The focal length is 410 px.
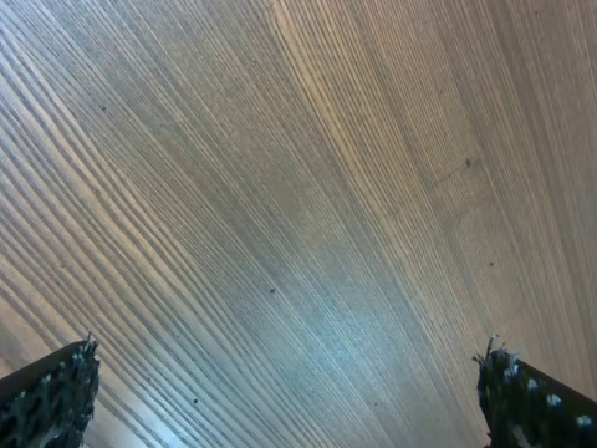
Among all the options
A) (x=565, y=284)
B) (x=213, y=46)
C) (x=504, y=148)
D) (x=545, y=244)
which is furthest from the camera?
(x=565, y=284)

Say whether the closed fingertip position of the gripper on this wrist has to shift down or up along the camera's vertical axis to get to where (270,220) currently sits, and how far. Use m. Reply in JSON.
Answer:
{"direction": "up", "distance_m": 0.036}

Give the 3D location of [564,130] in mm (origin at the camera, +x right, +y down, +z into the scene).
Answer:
(217, -77, 329)

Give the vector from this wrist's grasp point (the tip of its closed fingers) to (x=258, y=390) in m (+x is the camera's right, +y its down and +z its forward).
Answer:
(-0.031, 0.101, 0.232)

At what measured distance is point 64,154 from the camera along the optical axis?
22.8cm

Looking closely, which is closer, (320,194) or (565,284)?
(320,194)

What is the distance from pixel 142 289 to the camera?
26.9 cm

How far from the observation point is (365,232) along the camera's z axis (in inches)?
12.01

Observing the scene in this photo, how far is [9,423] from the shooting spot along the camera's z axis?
0.217 feet

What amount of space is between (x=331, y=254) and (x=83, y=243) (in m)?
0.168

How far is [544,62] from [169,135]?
27.7cm

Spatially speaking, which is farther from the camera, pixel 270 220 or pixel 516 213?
pixel 516 213

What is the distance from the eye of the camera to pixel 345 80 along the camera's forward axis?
10.31 inches

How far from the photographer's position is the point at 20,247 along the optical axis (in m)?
0.237

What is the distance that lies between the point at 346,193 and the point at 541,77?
0.176 m

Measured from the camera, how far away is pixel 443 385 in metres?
0.393

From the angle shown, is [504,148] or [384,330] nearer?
[504,148]

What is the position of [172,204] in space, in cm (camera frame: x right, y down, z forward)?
(-8.0, -1.2, 25.6)

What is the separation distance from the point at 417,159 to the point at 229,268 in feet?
0.516

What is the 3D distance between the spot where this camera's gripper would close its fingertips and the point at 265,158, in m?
0.186

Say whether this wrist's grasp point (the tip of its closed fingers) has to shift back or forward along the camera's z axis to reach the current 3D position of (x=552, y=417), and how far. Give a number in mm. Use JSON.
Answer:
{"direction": "back", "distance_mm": 24}

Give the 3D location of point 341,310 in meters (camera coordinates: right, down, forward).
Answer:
(0.034, 0.069, 0.324)

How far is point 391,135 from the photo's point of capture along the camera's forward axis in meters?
0.285

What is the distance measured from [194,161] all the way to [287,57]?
8.5cm

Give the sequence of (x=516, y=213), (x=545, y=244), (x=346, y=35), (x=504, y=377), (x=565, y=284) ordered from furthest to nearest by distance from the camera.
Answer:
(x=565, y=284)
(x=545, y=244)
(x=516, y=213)
(x=346, y=35)
(x=504, y=377)

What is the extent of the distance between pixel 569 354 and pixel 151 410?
427 mm

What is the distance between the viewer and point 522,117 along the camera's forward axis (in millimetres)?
313
